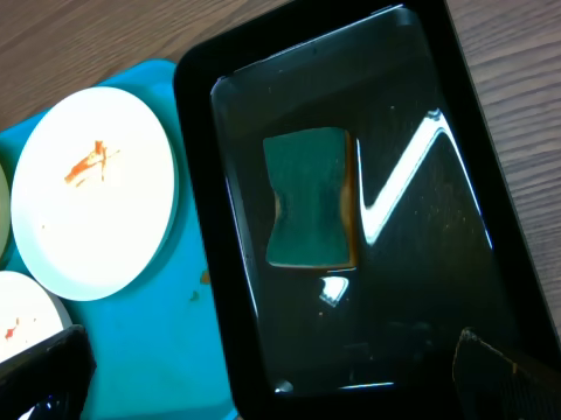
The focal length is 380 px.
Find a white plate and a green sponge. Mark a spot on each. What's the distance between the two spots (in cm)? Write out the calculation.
White plate: pixel (94, 184), depth ~ 35.1 cm
Green sponge: pixel (310, 156), depth ~ 25.2 cm
Offset across the image ~ 19.1 cm
Depth offset = 35.1 - 25.2 = 9.9 cm
Total distance = sqrt(offset across the image**2 + depth offset**2) = sqrt(19.1**2 + 9.9**2) = 21.5 cm
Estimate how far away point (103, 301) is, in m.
0.341
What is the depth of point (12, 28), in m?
0.420
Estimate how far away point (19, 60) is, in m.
0.412
